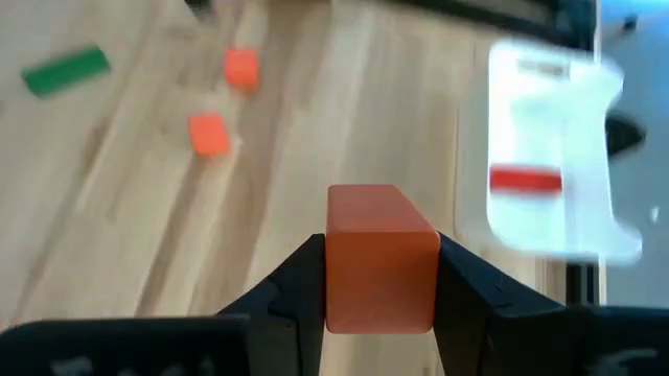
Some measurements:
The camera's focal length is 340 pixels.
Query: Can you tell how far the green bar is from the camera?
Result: 33.9 centimetres
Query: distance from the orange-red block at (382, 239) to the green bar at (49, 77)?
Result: 41.6 centimetres
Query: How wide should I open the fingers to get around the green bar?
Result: 3.2 centimetres
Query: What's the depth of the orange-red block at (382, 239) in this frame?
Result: 8.7 centimetres
